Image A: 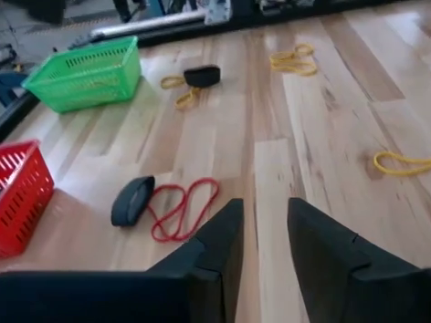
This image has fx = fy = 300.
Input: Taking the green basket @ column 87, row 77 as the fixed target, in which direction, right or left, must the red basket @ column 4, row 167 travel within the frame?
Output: Right
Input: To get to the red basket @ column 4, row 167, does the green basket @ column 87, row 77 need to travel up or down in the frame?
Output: Down
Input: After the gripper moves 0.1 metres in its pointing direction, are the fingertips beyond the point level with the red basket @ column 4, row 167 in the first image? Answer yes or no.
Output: No
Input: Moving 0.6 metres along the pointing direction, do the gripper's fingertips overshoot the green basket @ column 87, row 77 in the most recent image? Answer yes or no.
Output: Yes
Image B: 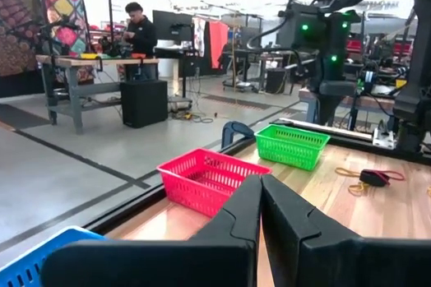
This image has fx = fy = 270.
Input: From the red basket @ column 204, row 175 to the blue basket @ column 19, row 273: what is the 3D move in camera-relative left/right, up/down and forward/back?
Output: Left by 0.127 metres, down by 0.051 metres, back by 0.263 metres
